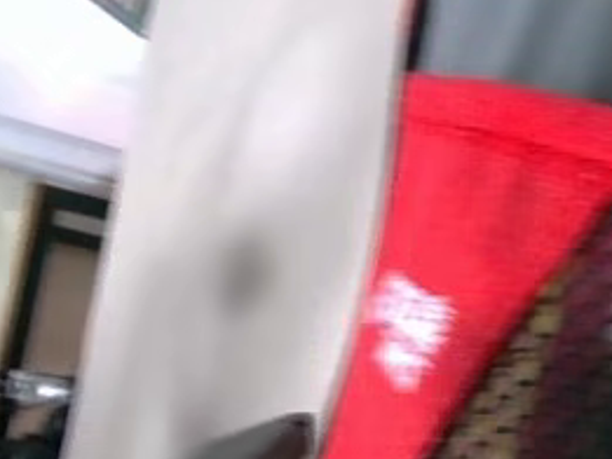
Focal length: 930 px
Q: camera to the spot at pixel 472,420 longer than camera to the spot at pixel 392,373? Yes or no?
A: no
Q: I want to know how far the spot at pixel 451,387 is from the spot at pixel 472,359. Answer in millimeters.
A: 6 millimetres
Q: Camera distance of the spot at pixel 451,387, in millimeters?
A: 126 millimetres
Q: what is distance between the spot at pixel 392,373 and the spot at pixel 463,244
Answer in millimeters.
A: 24 millimetres
